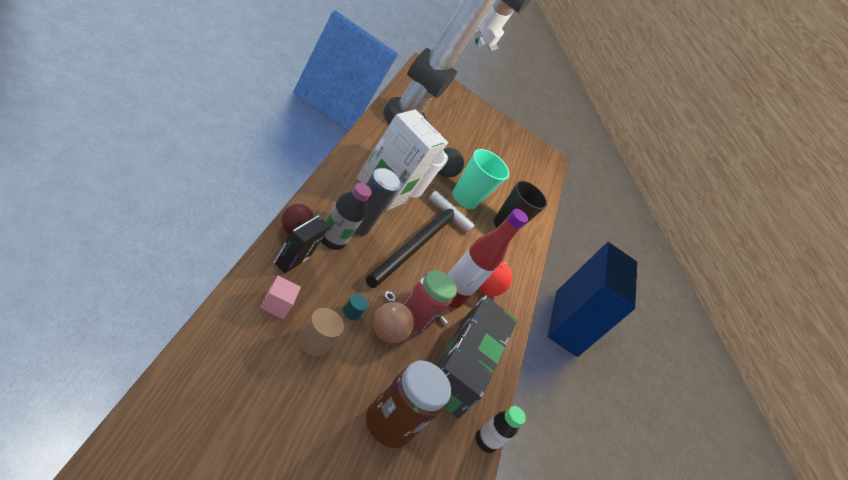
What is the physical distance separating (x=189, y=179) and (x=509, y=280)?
4.450 ft

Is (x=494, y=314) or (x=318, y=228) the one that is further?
(x=494, y=314)

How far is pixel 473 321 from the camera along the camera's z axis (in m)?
1.168

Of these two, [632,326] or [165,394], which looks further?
[632,326]

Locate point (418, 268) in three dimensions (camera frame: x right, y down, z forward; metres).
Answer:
(-0.010, 0.054, 1.298)

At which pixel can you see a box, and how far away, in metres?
(301, 244), 1.075 metres

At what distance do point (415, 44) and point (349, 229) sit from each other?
2.777 m

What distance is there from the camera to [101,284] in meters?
1.848

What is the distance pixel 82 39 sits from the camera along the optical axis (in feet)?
7.990

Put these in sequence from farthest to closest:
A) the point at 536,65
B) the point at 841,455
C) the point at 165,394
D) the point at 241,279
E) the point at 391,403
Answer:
the point at 536,65 → the point at 841,455 → the point at 241,279 → the point at 391,403 → the point at 165,394

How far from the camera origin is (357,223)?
117.9 centimetres

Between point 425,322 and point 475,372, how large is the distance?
13.0cm

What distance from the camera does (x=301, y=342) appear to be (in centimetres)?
103.8

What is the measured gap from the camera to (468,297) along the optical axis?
1.264 meters

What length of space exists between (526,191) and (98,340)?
113.7 cm

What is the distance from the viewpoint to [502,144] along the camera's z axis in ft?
5.865

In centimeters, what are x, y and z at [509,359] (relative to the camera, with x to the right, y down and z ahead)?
(15.7, 22.0, 126.1)

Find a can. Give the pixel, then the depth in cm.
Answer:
(378,197), 120.1 cm

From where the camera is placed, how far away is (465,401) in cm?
108.0
